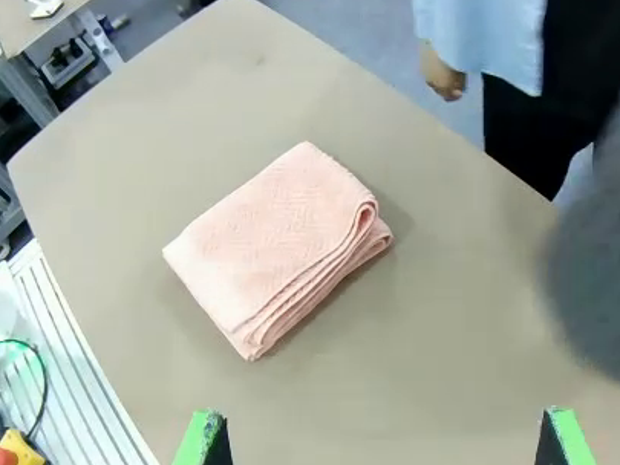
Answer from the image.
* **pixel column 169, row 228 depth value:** 80.6 centimetres
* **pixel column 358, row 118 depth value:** 82.6 centimetres
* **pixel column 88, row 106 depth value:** 102.2 centimetres
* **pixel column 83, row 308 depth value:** 77.5 centimetres
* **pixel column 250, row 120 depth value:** 87.9 centimetres
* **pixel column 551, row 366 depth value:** 57.0 centimetres
